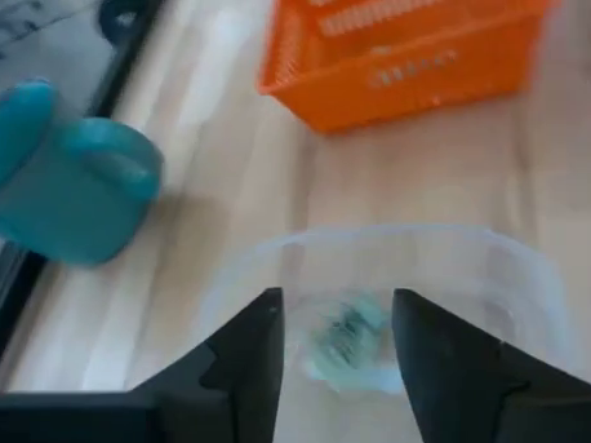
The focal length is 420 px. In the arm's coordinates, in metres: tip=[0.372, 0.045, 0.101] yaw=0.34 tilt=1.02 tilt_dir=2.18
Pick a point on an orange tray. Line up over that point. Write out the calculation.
Orange tray: at (401, 56)
Going straight down, the gripper lands at: (413, 394)
Offset right in the picture: about 0.030 m (measured in the arm's xy plane; from this camera angle, the point appears left of the landing spot)
Offset up in the picture: about 0.142 m
Picture right, in the arm's axes = (cos(yaw), sin(yaw)) = (cos(0.34), sin(0.34)) = (0.943, 0.333)
Picture up, in the arm's axes = (-sin(yaw), cos(yaw)) = (-0.333, 0.943)
Move = offset right * picture right + offset up * picture up = 0.030 * (0.943, 0.333) + 0.142 * (-0.333, 0.943) = (-0.019, 0.144) m
New position = tip + move = (0.372, 0.045) + (-0.019, 0.144) = (0.353, 0.189) m
Length of the move = sqrt((-0.019)^2 + 0.144^2) = 0.145 m
Already lined up (within 0.02 m)? 0.145 >= 0.02, so no
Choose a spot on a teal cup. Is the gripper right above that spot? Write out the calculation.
Teal cup: at (54, 185)
Going straight down, the gripper lands at: (413, 394)
Offset right in the picture: about -0.186 m
Offset up in the picture: about 0.126 m
Picture right, in the arm's axes = (cos(yaw), sin(yaw)) = (cos(0.34), sin(0.34)) = (0.943, 0.333)
Picture up, in the arm's axes = (-sin(yaw), cos(yaw)) = (-0.333, 0.943)
Move = offset right * picture right + offset up * picture up = -0.186 * (0.943, 0.333) + 0.126 * (-0.333, 0.943) = (-0.217, 0.057) m
New position = tip + move = (0.372, 0.045) + (-0.217, 0.057) = (0.155, 0.102) m
Length of the move = sqrt((-0.217)^2 + 0.057^2) = 0.224 m
Lined up (within 0.02 m)? 0.224 >= 0.02, so no
